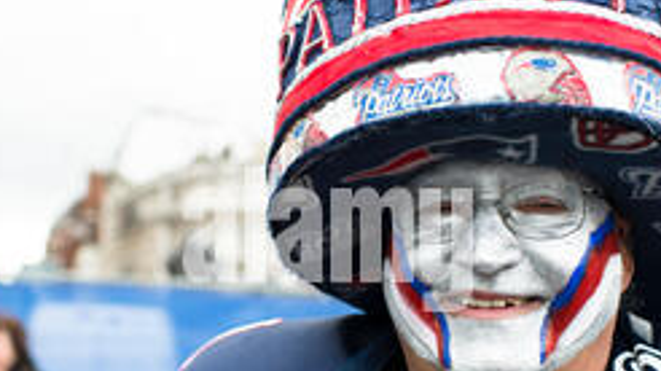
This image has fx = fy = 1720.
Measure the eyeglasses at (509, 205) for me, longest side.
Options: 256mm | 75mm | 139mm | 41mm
139mm
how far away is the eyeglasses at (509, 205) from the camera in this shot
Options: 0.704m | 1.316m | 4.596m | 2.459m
1.316m
